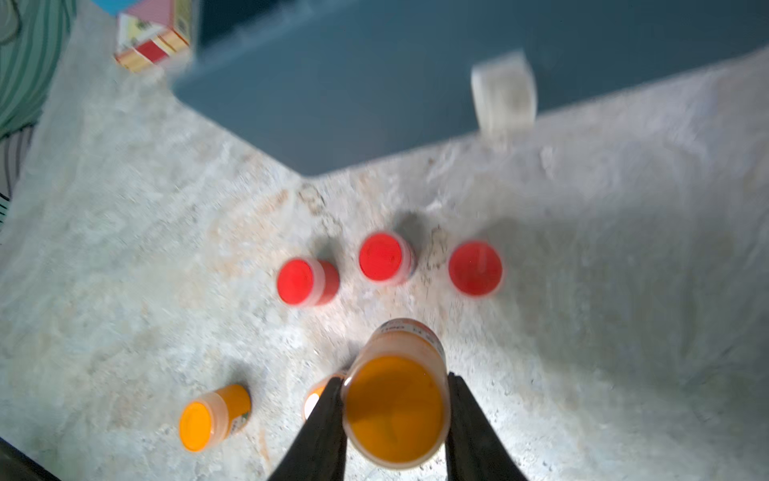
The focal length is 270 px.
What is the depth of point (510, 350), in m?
0.168
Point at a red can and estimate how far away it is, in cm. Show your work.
Position in the image: (308, 277)
Edge pixels: (276, 282), (339, 282)
Apparent size = 339 - 276 = 63 px
Physical size: about 4.4 cm
Depth = focal length * physical size / apparent size = 270 * 4.4 / 63 = 18.9 cm
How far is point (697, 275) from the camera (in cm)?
14.8
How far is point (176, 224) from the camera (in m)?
0.273
